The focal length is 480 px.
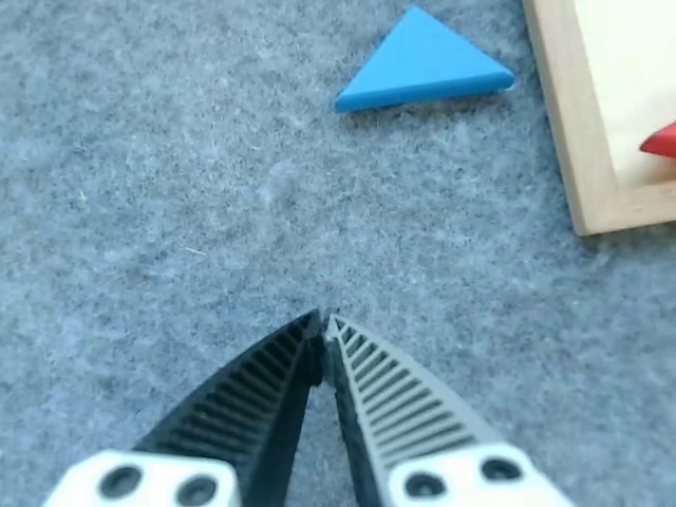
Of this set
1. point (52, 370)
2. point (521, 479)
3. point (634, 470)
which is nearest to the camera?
point (521, 479)

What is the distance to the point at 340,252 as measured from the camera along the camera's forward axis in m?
0.133

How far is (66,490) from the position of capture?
69mm

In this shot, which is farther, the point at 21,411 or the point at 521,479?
the point at 21,411

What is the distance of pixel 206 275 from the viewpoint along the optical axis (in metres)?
0.137

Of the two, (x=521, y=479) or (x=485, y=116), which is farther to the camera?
(x=485, y=116)

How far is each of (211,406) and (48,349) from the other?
79 millimetres

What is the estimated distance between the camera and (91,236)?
14.2 cm

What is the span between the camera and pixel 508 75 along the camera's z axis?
0.124 meters

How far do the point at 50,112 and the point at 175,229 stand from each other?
55 mm

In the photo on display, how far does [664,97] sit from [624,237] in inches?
1.45

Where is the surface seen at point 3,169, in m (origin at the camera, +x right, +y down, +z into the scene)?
(-0.103, -0.026, 0.147)

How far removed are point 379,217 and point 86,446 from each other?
10.7 cm

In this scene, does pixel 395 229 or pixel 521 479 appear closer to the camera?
pixel 521 479

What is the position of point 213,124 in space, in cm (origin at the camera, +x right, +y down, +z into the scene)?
(-3.6, -3.8, 14.0)

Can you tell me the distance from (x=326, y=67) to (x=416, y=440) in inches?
4.08

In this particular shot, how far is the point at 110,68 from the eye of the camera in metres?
0.145

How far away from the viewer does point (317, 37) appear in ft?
0.455

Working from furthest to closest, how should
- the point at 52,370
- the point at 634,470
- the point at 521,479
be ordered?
1. the point at 52,370
2. the point at 634,470
3. the point at 521,479

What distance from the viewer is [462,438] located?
0.267 feet

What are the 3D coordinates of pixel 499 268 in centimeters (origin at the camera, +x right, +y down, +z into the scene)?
(4.3, 0.4, 12.8)

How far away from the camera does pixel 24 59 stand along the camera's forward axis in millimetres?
149

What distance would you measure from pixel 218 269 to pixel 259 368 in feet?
0.138
